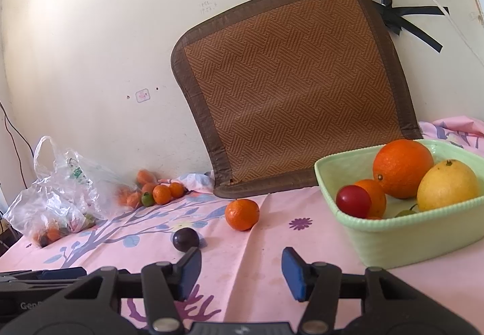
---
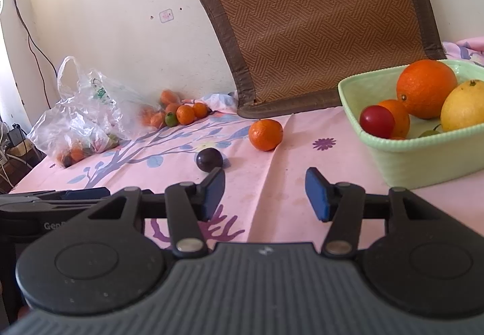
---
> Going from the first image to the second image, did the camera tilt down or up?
down
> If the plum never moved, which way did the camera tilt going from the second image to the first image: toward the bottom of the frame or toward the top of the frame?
toward the top of the frame
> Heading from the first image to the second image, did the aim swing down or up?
down
